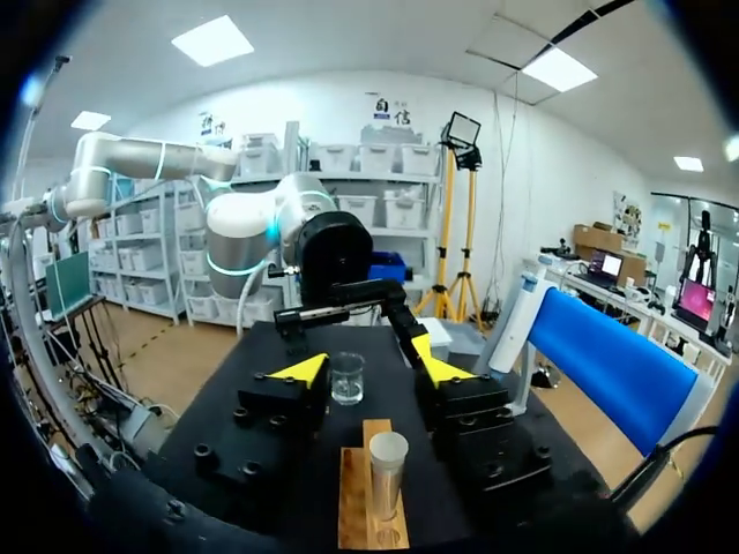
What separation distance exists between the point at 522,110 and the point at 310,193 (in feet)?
10.104

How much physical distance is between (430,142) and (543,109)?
174.4 cm

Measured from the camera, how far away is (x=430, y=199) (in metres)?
2.134

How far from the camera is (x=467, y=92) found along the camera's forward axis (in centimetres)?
198.1

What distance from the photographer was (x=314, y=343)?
0.611m

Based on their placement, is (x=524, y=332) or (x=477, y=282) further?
(x=477, y=282)

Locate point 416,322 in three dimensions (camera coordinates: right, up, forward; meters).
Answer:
(0.041, -0.051, 0.232)

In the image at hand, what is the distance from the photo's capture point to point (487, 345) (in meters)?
0.310

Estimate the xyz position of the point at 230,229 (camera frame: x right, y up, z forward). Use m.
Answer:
(-0.194, 0.056, 0.285)

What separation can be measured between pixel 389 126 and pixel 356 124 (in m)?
0.325

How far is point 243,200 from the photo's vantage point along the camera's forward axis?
0.308m

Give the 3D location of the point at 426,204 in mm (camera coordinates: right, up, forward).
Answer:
(482, 608, 2165)

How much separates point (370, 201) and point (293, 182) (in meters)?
1.422

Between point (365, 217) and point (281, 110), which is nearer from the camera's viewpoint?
point (365, 217)

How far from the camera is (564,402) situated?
3.616ft

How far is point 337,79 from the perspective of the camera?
191.3 centimetres

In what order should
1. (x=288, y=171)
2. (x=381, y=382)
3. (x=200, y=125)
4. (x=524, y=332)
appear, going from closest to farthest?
(x=524, y=332)
(x=381, y=382)
(x=288, y=171)
(x=200, y=125)

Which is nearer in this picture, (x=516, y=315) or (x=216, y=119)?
(x=516, y=315)

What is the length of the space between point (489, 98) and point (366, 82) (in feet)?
4.456

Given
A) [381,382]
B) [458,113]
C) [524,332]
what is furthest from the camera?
[458,113]

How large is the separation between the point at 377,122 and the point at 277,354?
7.383 ft

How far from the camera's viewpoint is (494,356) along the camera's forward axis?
0.830 ft

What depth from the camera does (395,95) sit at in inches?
78.30
